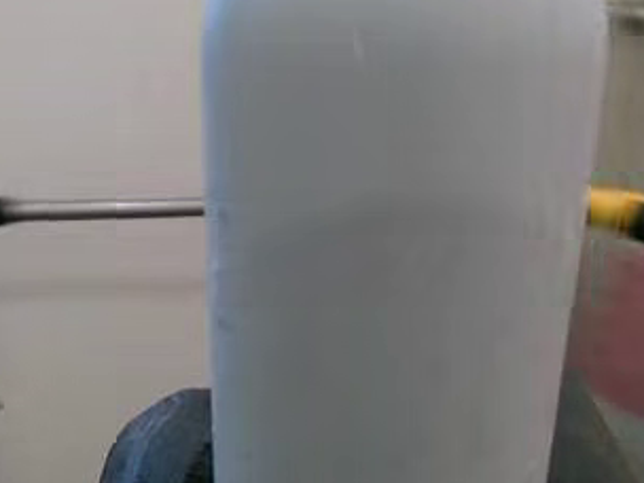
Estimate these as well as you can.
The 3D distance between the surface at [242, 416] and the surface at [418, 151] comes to 2 cm.
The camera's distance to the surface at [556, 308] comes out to 6 cm.
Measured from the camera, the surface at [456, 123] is 6 cm away.
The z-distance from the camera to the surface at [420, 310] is 6 cm.
